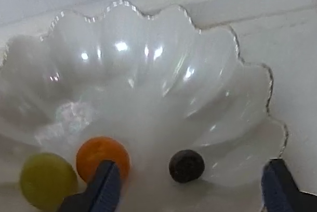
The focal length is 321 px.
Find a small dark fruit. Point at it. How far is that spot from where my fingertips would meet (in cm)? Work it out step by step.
Where the fingertips would meet: pixel (193, 167), depth ≈ 12.9 cm
Small dark fruit: pixel (185, 165), depth ≈ 24.9 cm
Ahead = object depth - fingertip depth = 24.9 - 12.9 = 12.0 cm
Right of the fingertips ≈ -0.6 cm
Down from the fingertips ≈ 3.2 cm
Distance = √(ahead² + right² + down²) = √(12.0² + (-0.6)² + 3.2²) = 12.4 cm
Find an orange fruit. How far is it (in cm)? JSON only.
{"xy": [100, 151], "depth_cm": 24.2}
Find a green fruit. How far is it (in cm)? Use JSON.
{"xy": [47, 180], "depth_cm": 21.9}
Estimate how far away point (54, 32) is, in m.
0.319
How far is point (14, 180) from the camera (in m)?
0.247
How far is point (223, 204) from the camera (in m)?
0.218
